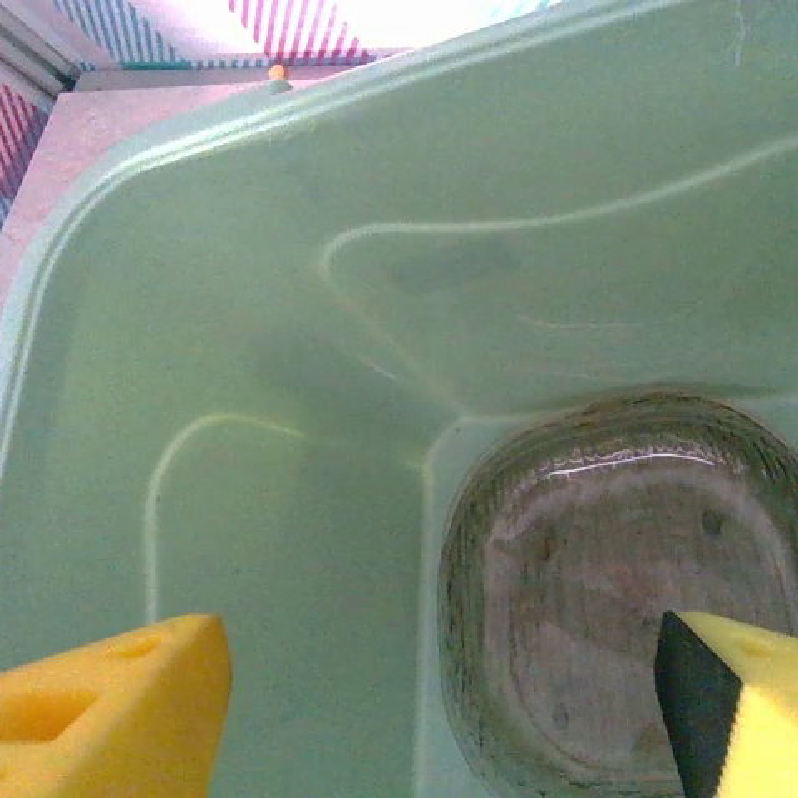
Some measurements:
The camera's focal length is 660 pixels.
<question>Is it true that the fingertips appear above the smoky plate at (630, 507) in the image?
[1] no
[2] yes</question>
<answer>[1] no</answer>
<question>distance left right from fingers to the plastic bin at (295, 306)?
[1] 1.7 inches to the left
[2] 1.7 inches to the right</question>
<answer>[1] 1.7 inches to the left</answer>
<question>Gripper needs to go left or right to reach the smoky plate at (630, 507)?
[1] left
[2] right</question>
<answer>[2] right</answer>
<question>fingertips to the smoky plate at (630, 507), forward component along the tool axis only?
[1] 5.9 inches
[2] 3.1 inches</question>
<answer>[1] 5.9 inches</answer>
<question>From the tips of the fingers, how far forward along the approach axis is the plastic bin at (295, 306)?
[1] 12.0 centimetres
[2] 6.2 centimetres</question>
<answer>[1] 12.0 centimetres</answer>
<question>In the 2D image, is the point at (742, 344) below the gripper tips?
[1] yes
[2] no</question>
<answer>[2] no</answer>
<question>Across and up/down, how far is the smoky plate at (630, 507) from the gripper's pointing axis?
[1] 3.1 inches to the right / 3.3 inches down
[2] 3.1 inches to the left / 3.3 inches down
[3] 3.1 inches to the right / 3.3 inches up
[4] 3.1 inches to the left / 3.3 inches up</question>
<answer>[1] 3.1 inches to the right / 3.3 inches down</answer>
